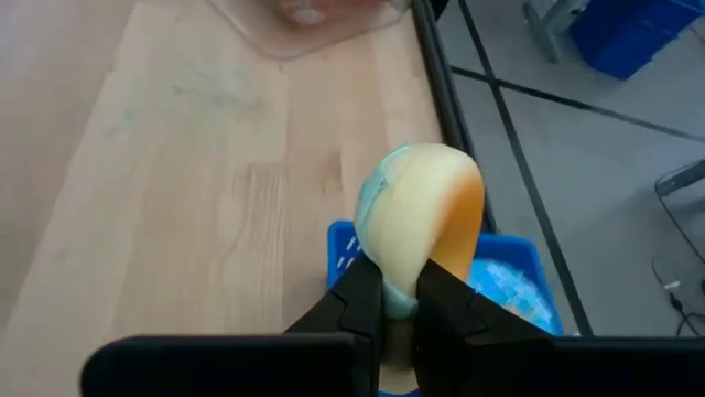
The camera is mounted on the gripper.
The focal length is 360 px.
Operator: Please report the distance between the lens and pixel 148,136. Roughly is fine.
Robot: 11 inches
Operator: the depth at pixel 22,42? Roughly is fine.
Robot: 11 inches
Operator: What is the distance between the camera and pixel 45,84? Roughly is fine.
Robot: 10 inches
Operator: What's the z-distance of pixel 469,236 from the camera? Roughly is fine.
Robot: 5 inches
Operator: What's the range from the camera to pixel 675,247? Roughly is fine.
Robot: 77 inches
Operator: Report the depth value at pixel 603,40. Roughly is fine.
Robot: 103 inches
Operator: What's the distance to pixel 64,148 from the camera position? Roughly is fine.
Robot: 10 inches
